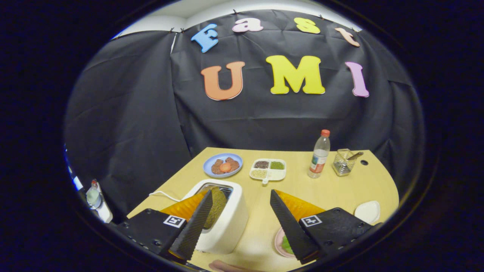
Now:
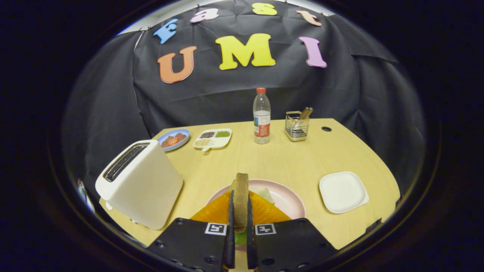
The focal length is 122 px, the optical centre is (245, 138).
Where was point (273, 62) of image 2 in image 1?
[323, 91]
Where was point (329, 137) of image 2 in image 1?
[366, 171]
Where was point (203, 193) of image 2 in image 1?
[269, 225]
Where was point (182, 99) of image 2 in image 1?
[230, 120]
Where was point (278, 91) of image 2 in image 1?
[326, 122]
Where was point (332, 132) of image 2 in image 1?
[369, 165]
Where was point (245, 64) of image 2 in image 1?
[296, 90]
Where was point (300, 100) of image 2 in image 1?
[343, 131]
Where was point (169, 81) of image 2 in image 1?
[216, 98]
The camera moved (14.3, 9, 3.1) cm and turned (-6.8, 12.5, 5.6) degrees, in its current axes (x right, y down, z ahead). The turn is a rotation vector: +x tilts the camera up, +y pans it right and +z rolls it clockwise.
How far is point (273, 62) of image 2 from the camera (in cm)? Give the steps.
In image 1: (323, 91)
Lens distortion: too large to triangulate
Depth ≈ 61.6 cm
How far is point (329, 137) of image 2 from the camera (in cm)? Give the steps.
In image 1: (366, 171)
Lens distortion: too large to triangulate
Depth ≈ 48.0 cm
